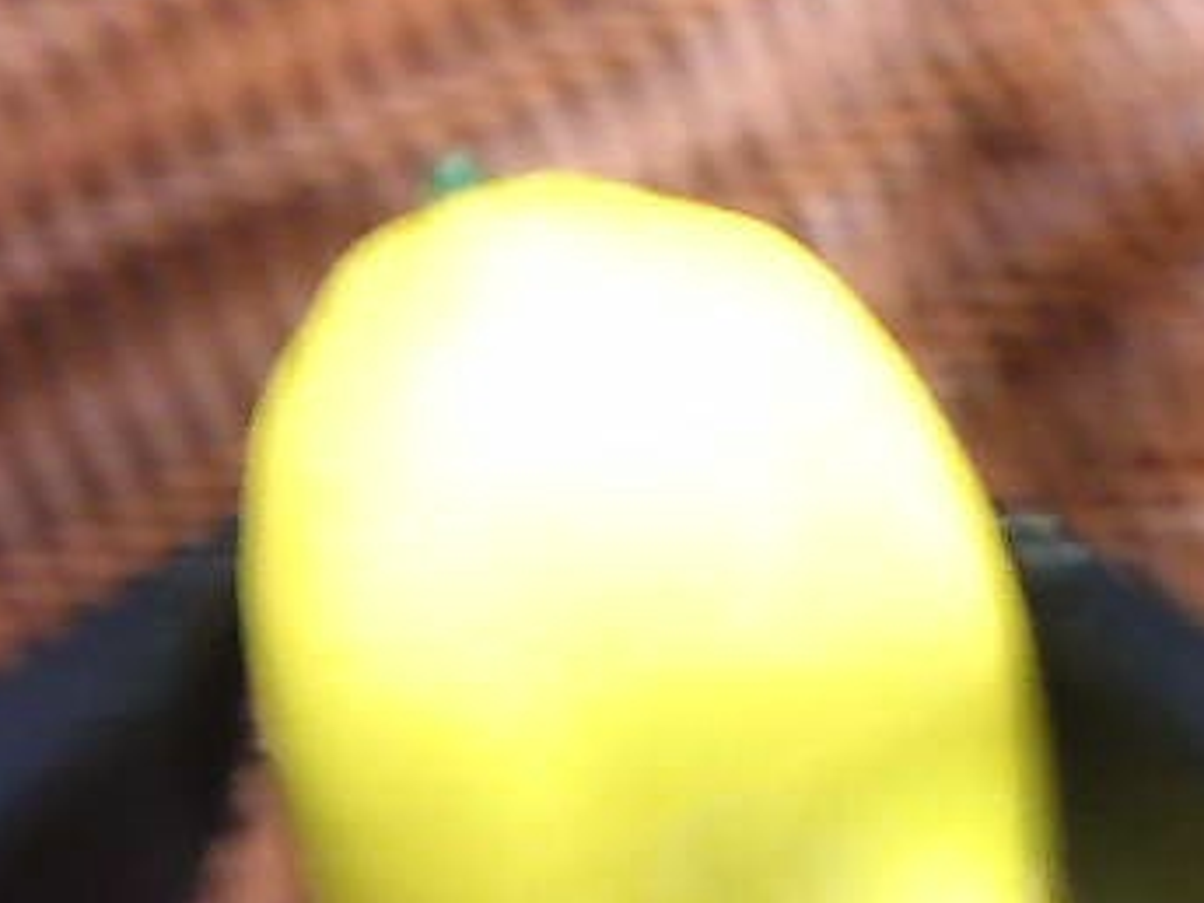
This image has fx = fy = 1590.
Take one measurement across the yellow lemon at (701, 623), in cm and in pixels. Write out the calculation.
Real span ≈ 5.3 cm
Endpoints: (246, 623), (1027, 623)
Span in the image = 1027 − 246 = 781 px
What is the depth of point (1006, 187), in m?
0.157
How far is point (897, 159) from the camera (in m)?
0.160
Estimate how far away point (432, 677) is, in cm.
9.7
